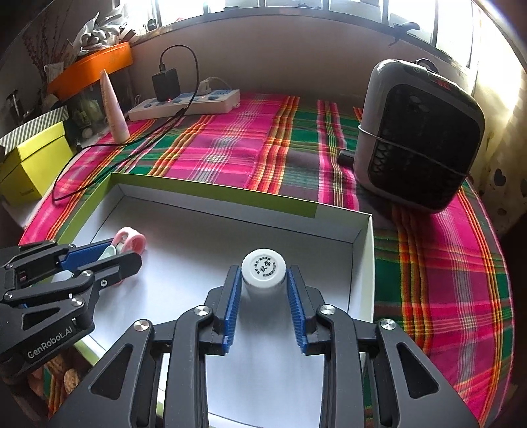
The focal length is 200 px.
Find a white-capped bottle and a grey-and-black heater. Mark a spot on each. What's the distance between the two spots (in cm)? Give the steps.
White-capped bottle: at (263, 271), depth ≈ 11.7 cm
Grey-and-black heater: at (418, 135), depth ≈ 11.2 cm
Gap across the image ≈ 15.4 cm
Depth gap = 11.7 - 11.2 = 0.5 cm
Straight-line distance = √(gap across the image² + depth gap²) = √(15.4² + 0.5²) = 15.4 cm
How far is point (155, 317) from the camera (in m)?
0.12
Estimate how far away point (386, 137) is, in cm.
12.9
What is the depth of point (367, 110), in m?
0.13
